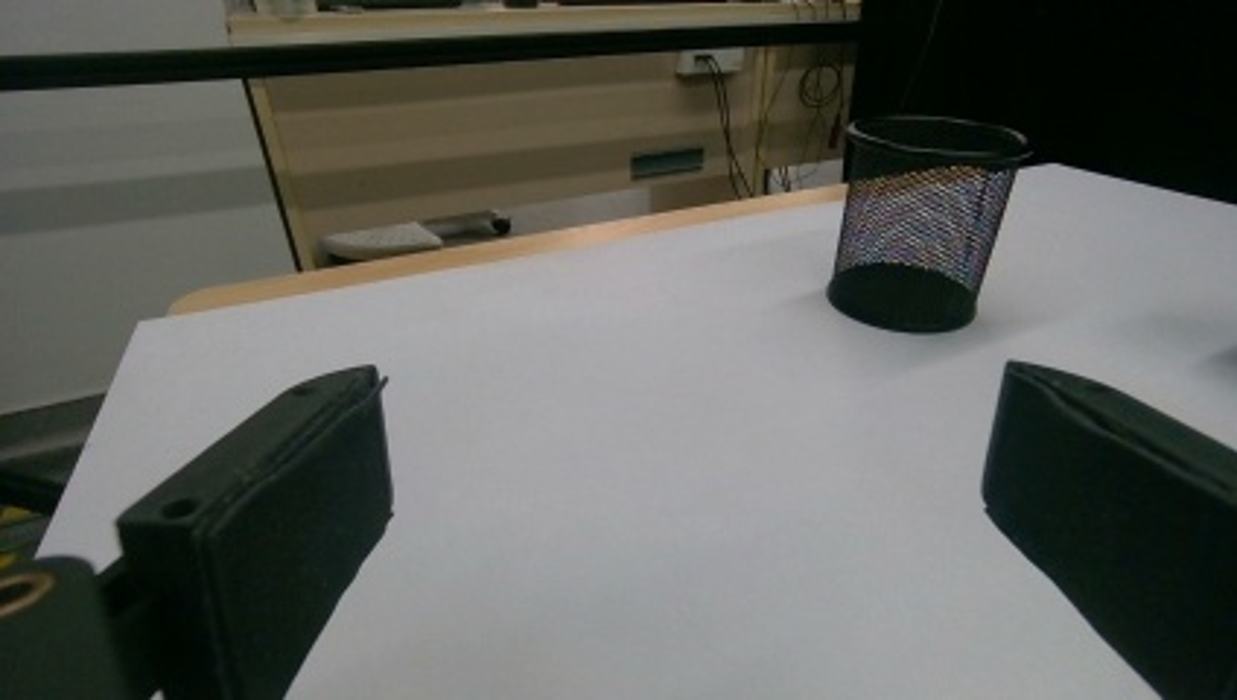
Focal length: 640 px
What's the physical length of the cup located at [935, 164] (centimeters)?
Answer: 12.4
